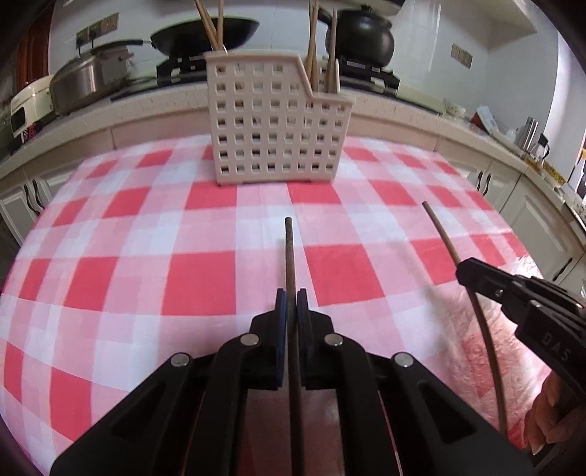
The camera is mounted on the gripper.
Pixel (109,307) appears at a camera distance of 12.7 centimeters.
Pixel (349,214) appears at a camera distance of 22.8 centimeters.
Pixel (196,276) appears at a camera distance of 15.9 centimeters.
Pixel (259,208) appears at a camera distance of 22.0 centimeters.
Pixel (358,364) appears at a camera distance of 6.5 centimeters.
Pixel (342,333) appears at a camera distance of 14.0 centimeters.
